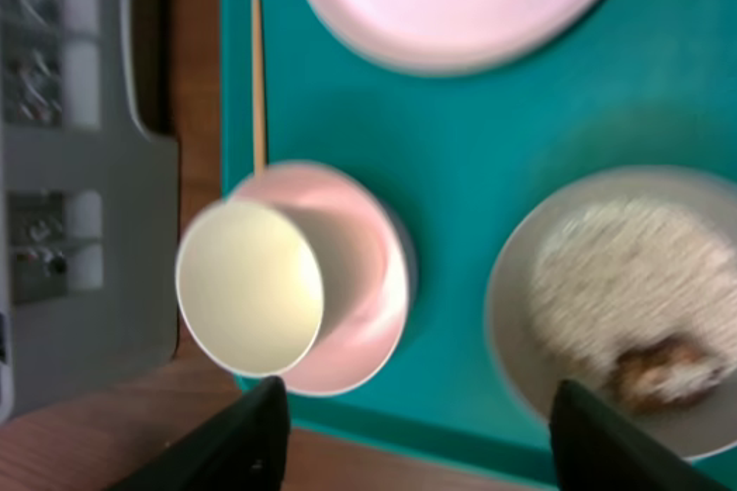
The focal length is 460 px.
Which way and how far, horizontally and vertically, to line the fingers up with the round white plate at (432, 28) (cm)? Answer in a sentence.
Answer:
The lateral and vertical move bringing the gripper in line with the round white plate at (432, 28) is 0.6 cm to the right and 7.1 cm up.
Still short of the round white plate at (432, 28) after the jaws advance 8 cm straight ahead? Yes or no?
Answer:
Yes.
